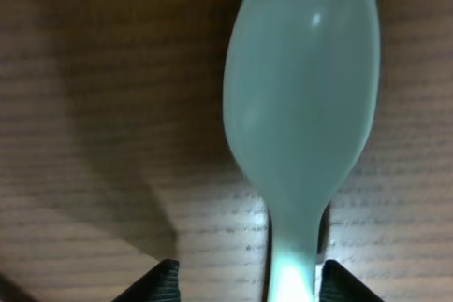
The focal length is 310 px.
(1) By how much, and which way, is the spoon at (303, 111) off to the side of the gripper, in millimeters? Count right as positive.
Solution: +15
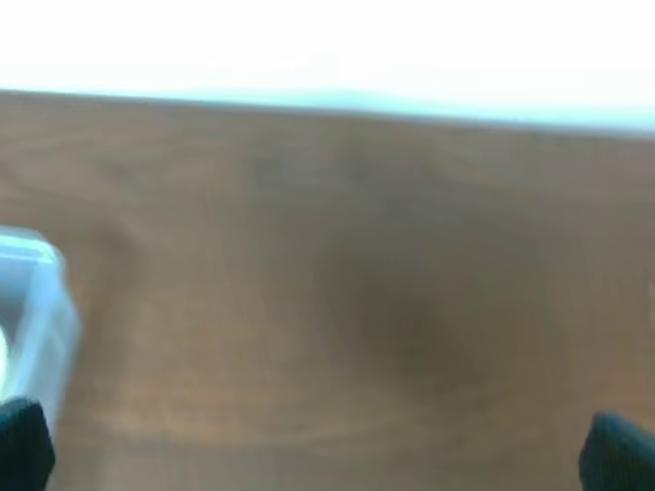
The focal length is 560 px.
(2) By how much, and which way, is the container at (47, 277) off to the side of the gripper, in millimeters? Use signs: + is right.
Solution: -174
